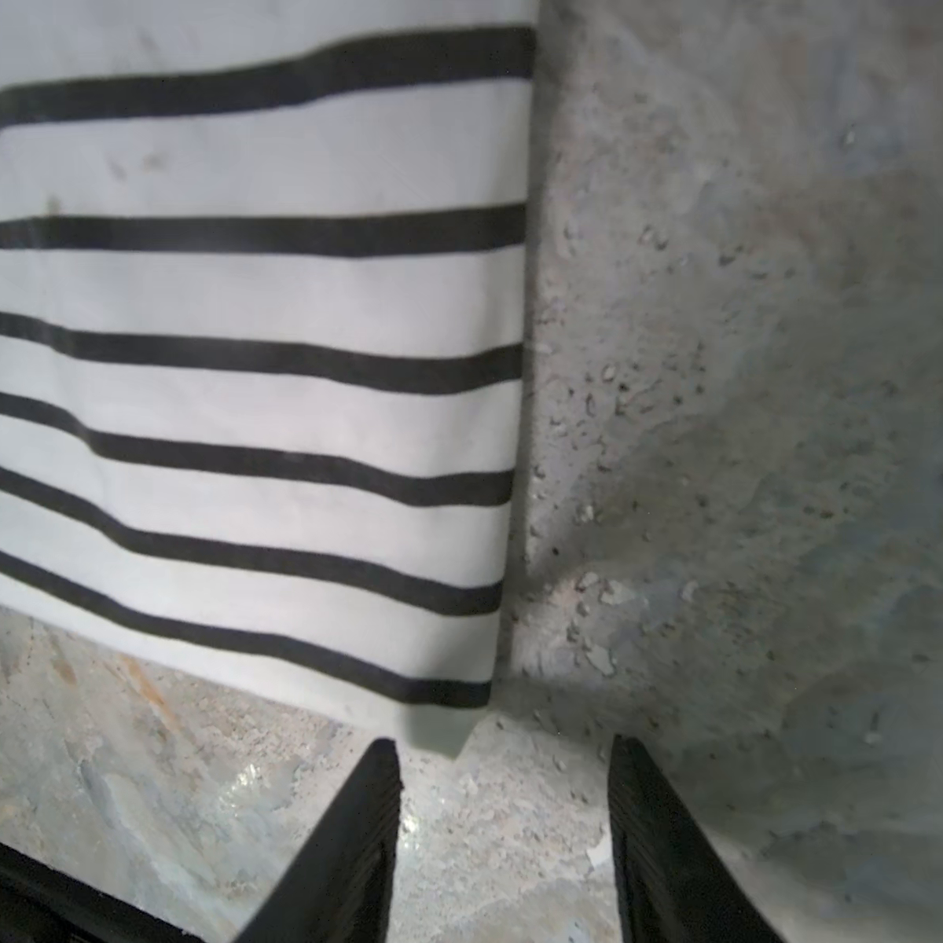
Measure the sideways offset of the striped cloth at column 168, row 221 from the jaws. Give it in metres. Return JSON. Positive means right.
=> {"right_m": -0.049}
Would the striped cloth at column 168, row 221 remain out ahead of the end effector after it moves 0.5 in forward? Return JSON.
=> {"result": true}
